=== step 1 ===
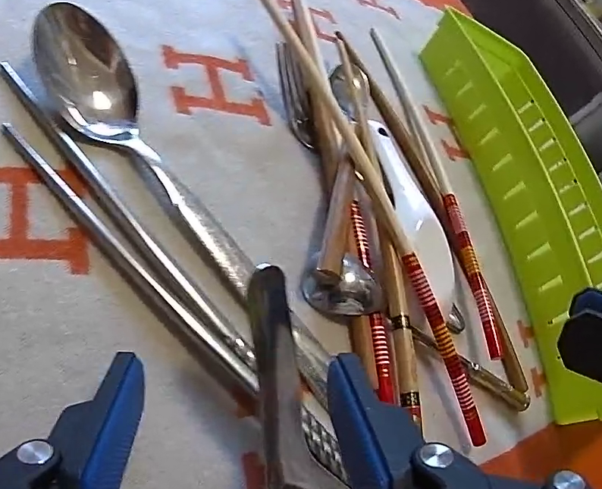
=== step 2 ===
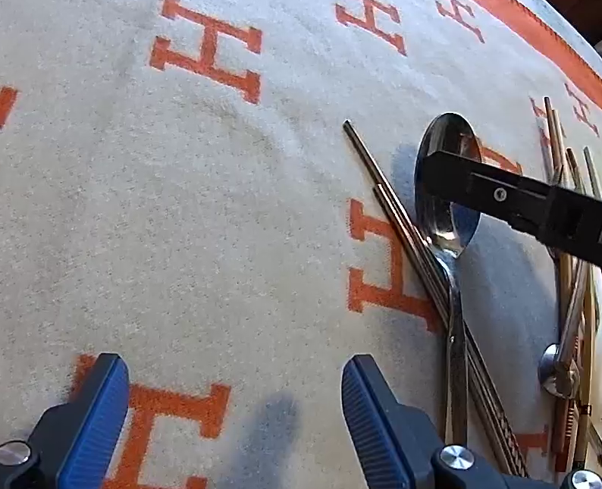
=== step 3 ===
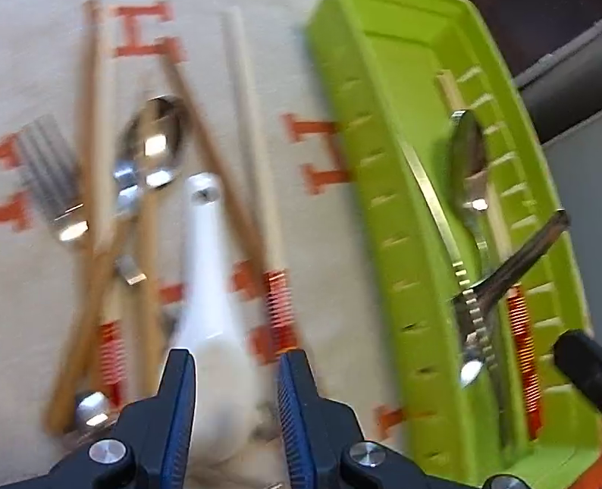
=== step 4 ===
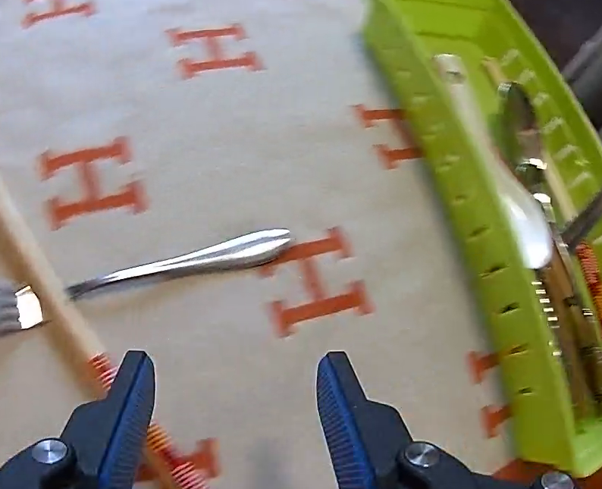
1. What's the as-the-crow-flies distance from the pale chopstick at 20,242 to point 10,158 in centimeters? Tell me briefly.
Roughly 5.0 cm.
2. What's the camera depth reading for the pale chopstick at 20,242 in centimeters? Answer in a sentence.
It's about 18.7 cm away.
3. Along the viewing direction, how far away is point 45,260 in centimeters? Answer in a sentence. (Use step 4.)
Its depth is about 18.8 cm.
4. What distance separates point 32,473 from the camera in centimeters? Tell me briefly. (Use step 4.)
6.4 cm from the camera.
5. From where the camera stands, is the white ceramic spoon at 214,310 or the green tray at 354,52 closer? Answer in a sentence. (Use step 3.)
It looks like the white ceramic spoon is nearer.
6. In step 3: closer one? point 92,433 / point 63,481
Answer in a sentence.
Pretty sure it's point 63,481.
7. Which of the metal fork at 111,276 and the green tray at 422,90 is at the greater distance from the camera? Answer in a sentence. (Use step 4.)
The green tray is farther.
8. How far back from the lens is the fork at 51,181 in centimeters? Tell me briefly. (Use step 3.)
About 17.3 cm from the camera.
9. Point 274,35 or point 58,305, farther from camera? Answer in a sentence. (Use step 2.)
Point 274,35 is more distant.
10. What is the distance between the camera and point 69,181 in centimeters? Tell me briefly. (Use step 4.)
Depth: 20.5 cm.
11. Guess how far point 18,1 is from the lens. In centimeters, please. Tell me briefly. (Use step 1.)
About 17.0 cm.
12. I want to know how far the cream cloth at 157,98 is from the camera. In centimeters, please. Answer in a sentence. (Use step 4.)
I'd estimate 23.6 cm.
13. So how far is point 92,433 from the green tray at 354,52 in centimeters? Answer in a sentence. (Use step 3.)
They're about 20.6 cm apart.
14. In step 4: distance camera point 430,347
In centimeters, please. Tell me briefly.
About 21.8 cm from the camera.
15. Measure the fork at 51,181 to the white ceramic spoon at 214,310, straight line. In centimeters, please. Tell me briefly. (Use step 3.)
Looks like 8.7 cm.
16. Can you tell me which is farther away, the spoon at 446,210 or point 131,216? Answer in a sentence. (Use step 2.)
The spoon at 446,210 is farther.
